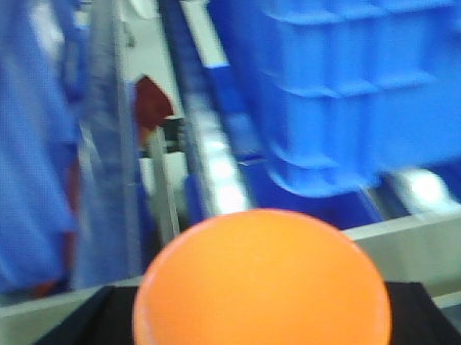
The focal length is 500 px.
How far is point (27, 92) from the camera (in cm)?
27.5
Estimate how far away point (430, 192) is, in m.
0.358
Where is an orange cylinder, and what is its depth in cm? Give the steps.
Position in the image: (261, 312)
Opposite edges: (133, 325), (390, 325)
Apparent span = 390 - 133 = 257 px
Physical span ≈ 4.3 cm
Depth = focal length × physical span / apparent span = 500 × 4.3 / 257 = 8.4 cm
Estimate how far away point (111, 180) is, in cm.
35.7
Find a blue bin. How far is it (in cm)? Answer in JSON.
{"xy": [380, 61], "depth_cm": 31.2}
